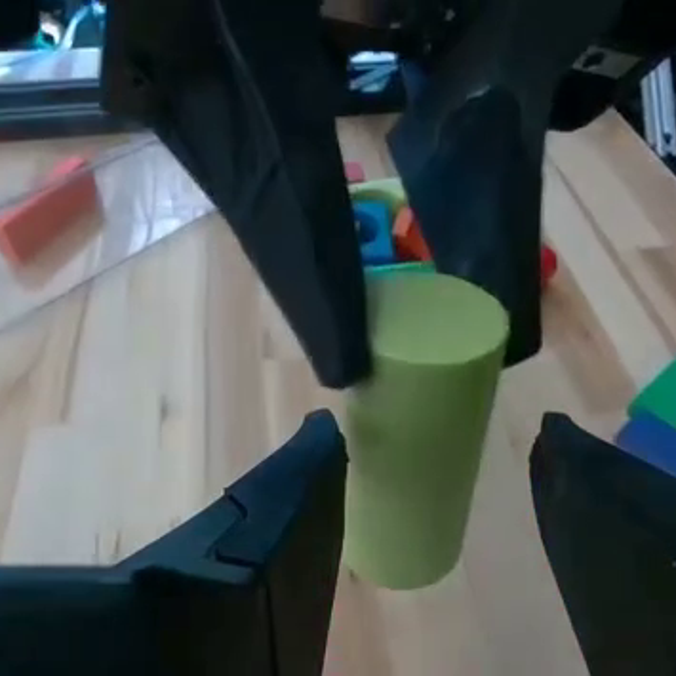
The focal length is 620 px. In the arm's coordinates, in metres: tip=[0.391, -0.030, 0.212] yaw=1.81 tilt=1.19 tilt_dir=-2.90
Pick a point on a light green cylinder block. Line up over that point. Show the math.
Light green cylinder block: pixel (421, 429)
Where the gripper would land: (436, 446)
Gap right in the image ≈ -0.002 m
Gap up in the image ≈ -0.001 m
Image right, in the arm's axes = (cos(yaw), sin(yaw)) = (cos(1.81), sin(1.81)) = (-0.237, 0.972)
Image up, in the arm's axes = (-sin(yaw), cos(yaw)) = (-0.972, -0.237)
Move = gap right · image right + gap up · image up = -0.002 · (-0.237, 0.972) + (-0.001) · (-0.972, -0.237) = (0.001, -0.002) m
New position = tip + move = (0.391, -0.030) + (0.001, -0.002) = (0.392, -0.032) m
Distance to move = √(0.001² + (-0.002)²) = 0.002 m
Already lined up (within 0.02 m)? 0.002 < 0.02, so yes
